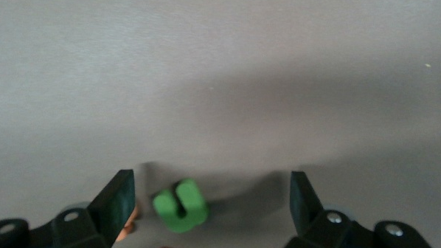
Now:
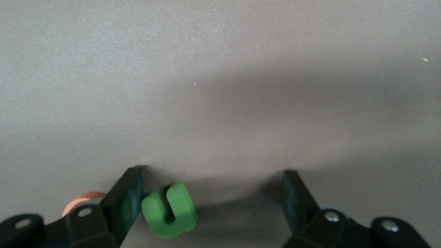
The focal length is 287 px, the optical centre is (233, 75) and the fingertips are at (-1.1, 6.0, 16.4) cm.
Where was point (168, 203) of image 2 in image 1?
[178, 198]
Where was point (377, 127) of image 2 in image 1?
[382, 128]
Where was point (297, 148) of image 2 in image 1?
[303, 145]
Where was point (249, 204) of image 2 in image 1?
[257, 196]
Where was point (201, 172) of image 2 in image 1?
[209, 168]
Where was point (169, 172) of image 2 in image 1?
[177, 169]
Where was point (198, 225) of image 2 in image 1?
[210, 218]
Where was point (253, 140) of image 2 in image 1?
[260, 138]
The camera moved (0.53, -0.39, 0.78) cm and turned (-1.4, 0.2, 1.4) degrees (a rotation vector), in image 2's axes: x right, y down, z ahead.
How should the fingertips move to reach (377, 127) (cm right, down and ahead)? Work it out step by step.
Match in image 1: (382, 128)
Lens distortion: small
Corrected for the turn = (382, 128) rotated by (1.4, -0.2, -1.4) degrees = (381, 117)
Disparity in y = 117 − 127 = -10 px
Pixels from centre = 117 − 75 = 42 px
Depth = (focal length × move down − pixels from centre × move ahead) ÷ disparity = (287 × (-0.39) − 42 × 0.78) ÷ (-10) = (-111.93 − 32.76) ÷ (-10) = -144.69 ÷ (-10) = 14.5 cm
Right of the camera = (x − centre x) × depth ÷ focal length = (377 − 233) × 14.5 ÷ 287 = 7.3 cm
Down from the camera = (y − centre y) × depth ÷ focal length = (127 − 75) × 14.5 ÷ 287 = 2.6 cm
Offset = (right, down, depth) − fingertips = (7.3, 2.6, 14.5) − (-1.1, 6.0, 16.4) = (8.4, -3.4, -1.9) cm
Would the fingertips close on that exact spot? no
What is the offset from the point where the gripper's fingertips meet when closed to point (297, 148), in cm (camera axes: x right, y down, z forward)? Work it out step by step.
Match in image 1: (303, 145)
Lens distortion: small, but the point shifts too little to triangulate reliably
Estimated depth ≈ 14.6 cm
Right of the camera = (x − centre x) × depth ÷ focal length = (297 − 233) × 14.6 ÷ 287 = 3.3 cm
Down from the camera = (y − centre y) × depth ÷ focal length = (148 − 75) × 14.6 ÷ 287 = 3.7 cm
Offset = (right, down, depth) − fingertips = (3.3, 3.7, 14.6) − (-1.1, 6.0, 16.4) = (4.4, -2.3, -1.8) cm
Would the fingertips close on that exact spot? no
